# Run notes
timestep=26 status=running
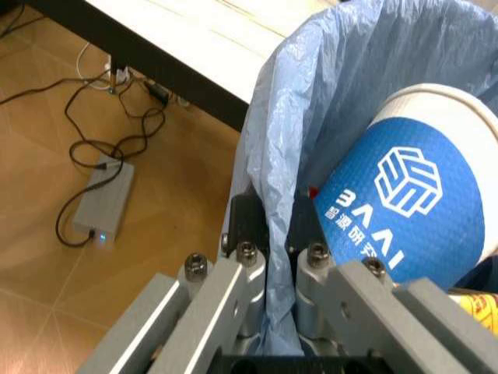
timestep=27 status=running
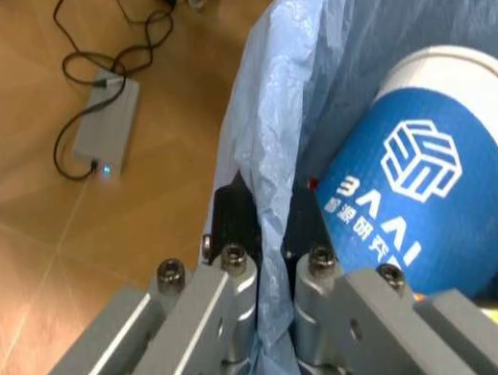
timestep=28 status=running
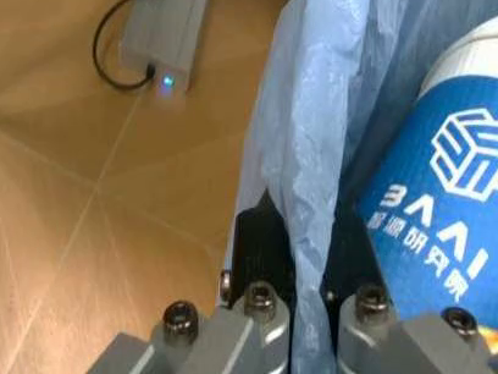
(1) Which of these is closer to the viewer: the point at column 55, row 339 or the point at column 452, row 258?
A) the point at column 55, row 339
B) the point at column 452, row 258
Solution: B
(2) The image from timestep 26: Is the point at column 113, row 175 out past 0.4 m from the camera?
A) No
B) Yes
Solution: B
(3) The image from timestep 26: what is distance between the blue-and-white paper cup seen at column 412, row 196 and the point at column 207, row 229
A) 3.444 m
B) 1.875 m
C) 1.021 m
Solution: C
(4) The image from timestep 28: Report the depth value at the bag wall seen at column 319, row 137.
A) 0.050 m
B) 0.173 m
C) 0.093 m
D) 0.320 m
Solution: C
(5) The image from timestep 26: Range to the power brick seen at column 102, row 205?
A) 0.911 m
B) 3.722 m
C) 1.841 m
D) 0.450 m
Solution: A
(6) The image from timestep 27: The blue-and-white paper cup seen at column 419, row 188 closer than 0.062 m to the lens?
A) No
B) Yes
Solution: A
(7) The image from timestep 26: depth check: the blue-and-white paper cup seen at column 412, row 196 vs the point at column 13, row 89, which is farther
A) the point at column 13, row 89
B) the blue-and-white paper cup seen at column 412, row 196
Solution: A
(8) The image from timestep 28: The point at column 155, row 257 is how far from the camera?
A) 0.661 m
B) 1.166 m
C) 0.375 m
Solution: A
